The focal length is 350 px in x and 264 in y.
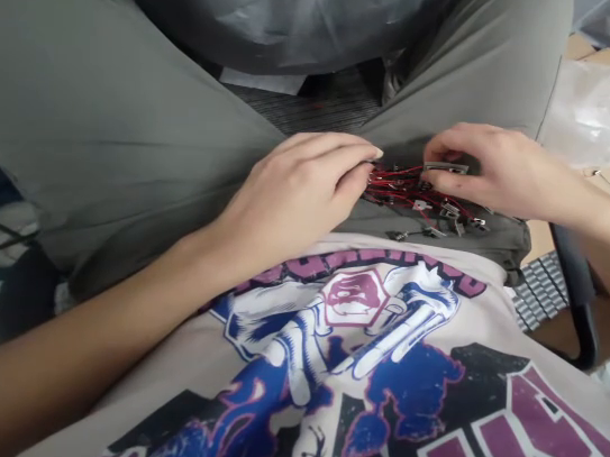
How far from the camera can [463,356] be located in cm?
23.5

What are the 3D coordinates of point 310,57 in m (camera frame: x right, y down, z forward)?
(-0.003, -0.348, 0.517)

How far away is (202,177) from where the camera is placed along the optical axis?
1.164 ft

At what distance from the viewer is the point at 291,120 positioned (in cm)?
84.4

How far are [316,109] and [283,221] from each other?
69.2 cm

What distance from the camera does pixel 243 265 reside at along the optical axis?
0.260m

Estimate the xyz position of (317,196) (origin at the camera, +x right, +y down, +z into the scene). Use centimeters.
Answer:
(0.8, -2.9, 25.2)

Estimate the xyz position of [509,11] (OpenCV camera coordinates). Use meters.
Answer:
(0.194, -0.284, 0.264)

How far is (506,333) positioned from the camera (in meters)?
0.275

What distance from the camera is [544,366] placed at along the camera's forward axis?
24.3 cm

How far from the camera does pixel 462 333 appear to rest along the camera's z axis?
27.7 cm

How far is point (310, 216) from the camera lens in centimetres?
25.9

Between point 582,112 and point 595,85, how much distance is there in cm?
7.3

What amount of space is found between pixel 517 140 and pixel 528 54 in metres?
0.172

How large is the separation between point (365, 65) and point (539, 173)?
0.776 meters

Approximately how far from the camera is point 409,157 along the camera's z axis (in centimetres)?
32.7

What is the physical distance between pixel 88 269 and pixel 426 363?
289 mm
